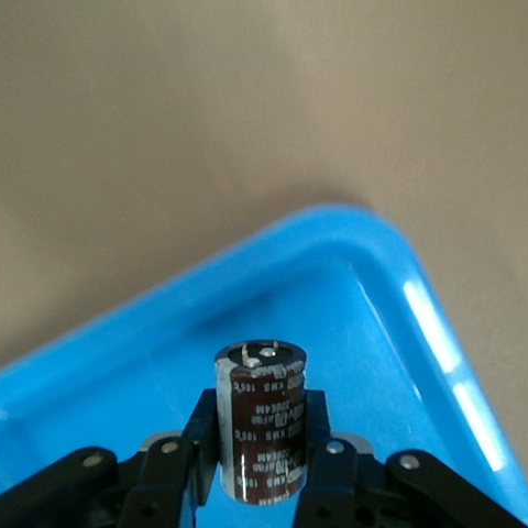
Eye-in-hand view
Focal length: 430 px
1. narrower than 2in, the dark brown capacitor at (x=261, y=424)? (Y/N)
Y
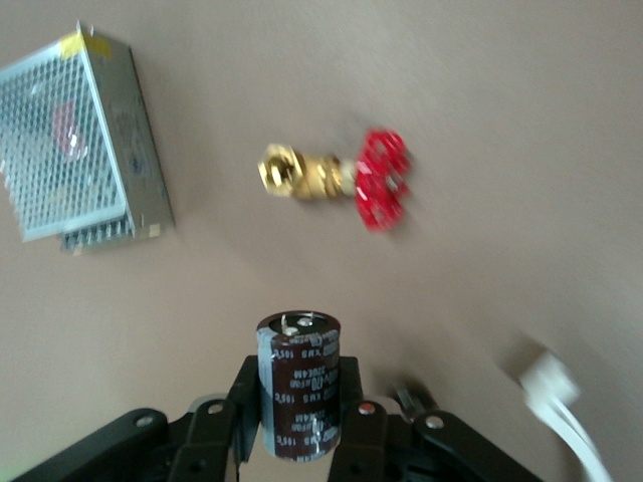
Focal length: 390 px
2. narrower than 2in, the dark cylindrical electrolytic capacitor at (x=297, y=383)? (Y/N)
Y
